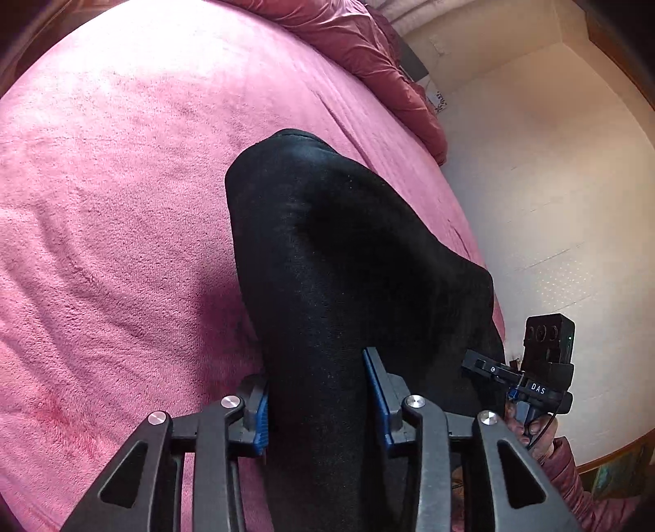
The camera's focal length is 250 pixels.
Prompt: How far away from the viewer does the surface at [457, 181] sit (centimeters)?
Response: 176.3 cm

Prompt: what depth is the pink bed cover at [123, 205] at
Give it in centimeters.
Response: 10.7 cm

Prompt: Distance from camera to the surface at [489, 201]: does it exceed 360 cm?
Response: no

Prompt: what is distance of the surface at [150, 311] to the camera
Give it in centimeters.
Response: 10.7 cm

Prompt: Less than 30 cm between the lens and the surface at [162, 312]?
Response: yes

